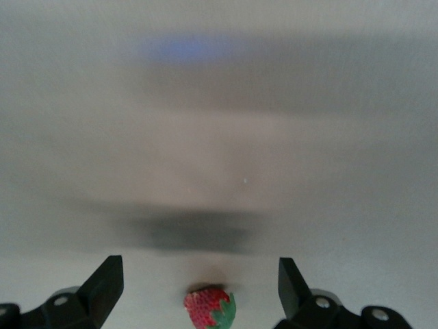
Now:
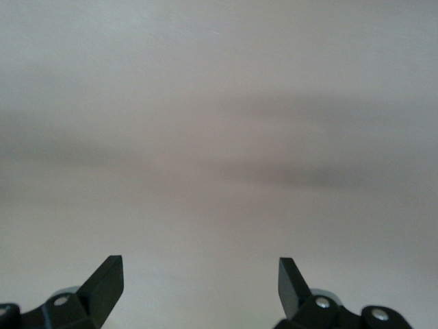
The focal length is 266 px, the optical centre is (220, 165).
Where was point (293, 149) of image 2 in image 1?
[160, 128]
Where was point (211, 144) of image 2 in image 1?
out of view
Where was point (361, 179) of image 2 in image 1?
[356, 201]
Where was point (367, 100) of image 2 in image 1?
out of view
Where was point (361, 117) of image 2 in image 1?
[364, 12]
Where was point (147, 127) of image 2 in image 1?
out of view
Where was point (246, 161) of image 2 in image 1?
[37, 165]
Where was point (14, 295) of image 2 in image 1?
out of view
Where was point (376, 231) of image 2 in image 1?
[386, 303]
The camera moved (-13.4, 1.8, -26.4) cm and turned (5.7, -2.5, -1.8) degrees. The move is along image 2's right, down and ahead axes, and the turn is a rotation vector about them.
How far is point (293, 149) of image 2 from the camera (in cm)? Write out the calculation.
Same point in image 1: (160, 128)
Lens distortion: small
With the camera's turn undone = (160, 128) rotated by (-5.7, 2.5, 1.8) degrees = (173, 153)
Disparity in x = 173 − 293 = -120 px
Pixels from centre = 173 − 220 = -47 px
Depth = (focal length × move right − pixels from centre × move ahead) / disparity = (266 × (-13.4) − (-47) × (-26.4)) / (-120) = (-3564.4 − 1240.8) / (-120) = -4805.2 / (-120) = 40.0 cm
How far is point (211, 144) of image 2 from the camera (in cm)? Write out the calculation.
Same point in image 1: out of view, so can't triangulate
Estimated depth ≈ 40.2 cm
